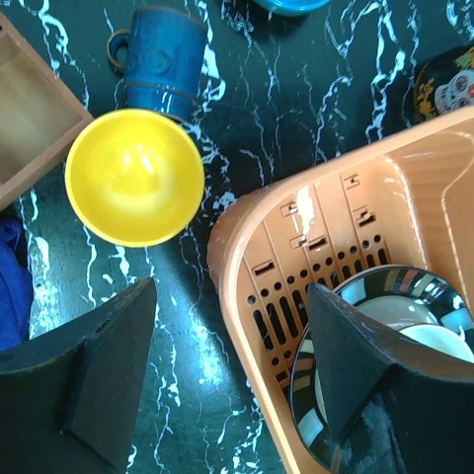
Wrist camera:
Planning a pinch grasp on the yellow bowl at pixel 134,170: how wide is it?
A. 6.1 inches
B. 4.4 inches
B.
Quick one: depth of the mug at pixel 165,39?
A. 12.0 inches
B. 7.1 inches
A.
